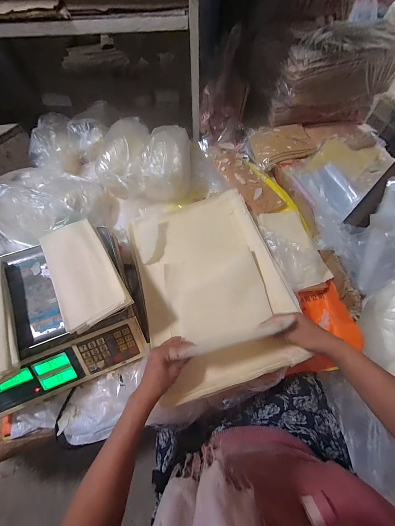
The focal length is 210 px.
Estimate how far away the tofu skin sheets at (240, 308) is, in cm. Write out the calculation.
Endpoints: (170, 354), (267, 294)
Actual span ≈ 27.6 cm
Span in pixels = √((267 - 170)² + (354 - 294)²) = 114 px
Depth = focal length × actual span / span in pixels = 210 × 27.6 / 114 = 50.8 cm
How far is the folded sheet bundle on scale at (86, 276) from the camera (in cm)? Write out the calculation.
Endpoints: (53, 230), (100, 321)
Actual span ≈ 21.2 cm
Span in pixels = √((100 - 53)² + (321 - 230)²) = 102 px
Depth = focal length × actual span / span in pixels = 210 × 21.2 / 102 = 43.6 cm
